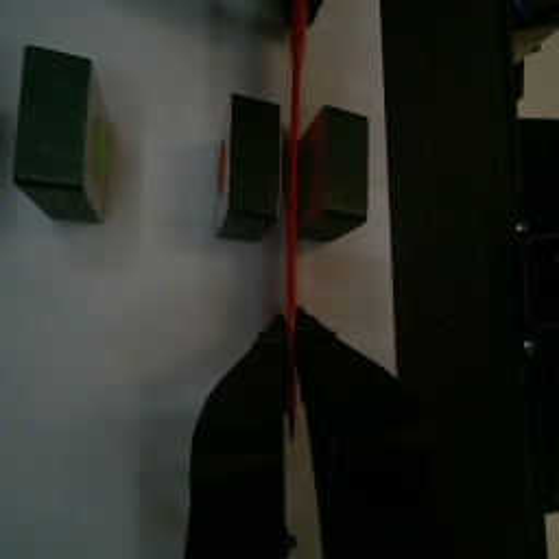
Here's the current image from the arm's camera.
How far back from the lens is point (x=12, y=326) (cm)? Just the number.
13.3
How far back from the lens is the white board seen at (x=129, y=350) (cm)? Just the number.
14.2
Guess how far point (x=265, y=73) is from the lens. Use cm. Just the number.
16.9
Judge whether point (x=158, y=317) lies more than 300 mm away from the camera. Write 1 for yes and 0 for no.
0
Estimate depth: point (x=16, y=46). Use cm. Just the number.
14.3
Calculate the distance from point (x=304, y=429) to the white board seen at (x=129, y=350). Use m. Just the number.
0.082
